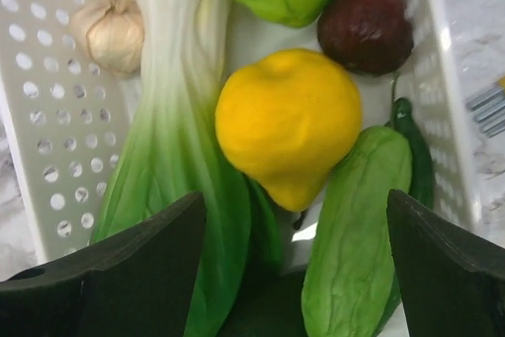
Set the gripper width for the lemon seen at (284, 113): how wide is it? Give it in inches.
The real width of the lemon seen at (284, 113) is roughly 2.6 inches.

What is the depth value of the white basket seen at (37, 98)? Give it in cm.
Looking through the camera, the white basket seen at (37, 98) is about 20.0 centimetres away.

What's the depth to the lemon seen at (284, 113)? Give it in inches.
In camera coordinates, the lemon seen at (284, 113) has a depth of 6.7 inches.

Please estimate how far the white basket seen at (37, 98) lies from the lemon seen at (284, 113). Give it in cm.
The white basket seen at (37, 98) and the lemon seen at (284, 113) are 13.5 centimetres apart.

